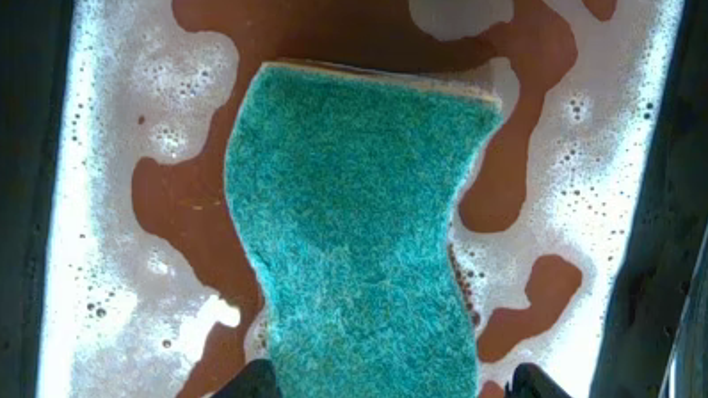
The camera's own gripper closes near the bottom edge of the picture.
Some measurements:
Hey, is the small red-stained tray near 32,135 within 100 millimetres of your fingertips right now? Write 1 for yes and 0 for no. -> 0
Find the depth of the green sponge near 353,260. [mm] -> 158 millimetres
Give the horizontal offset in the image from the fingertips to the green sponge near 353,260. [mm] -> Left 11 millimetres
